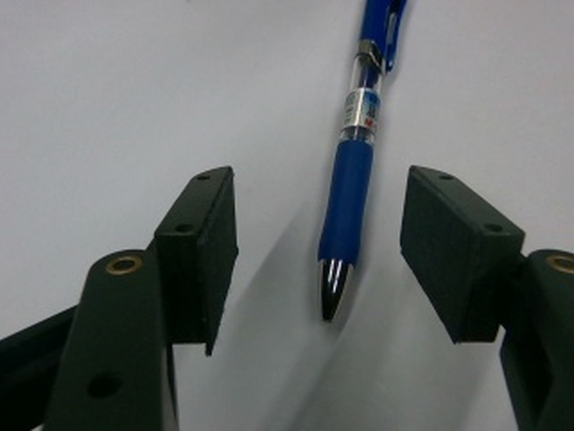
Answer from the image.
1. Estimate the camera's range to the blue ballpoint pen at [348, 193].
Roughly 11.5 centimeters.
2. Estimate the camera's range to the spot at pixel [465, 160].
Roughly 12.4 centimeters.
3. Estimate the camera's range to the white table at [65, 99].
Roughly 15.8 centimeters.
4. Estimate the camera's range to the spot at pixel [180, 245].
Roughly 7.2 centimeters.
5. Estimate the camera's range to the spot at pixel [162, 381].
Roughly 4.9 centimeters.
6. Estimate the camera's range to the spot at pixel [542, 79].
Roughly 13.2 centimeters.
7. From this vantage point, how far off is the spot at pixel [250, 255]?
Roughly 12.0 centimeters.
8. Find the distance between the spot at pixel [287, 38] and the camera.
Roughly 15.6 centimeters.
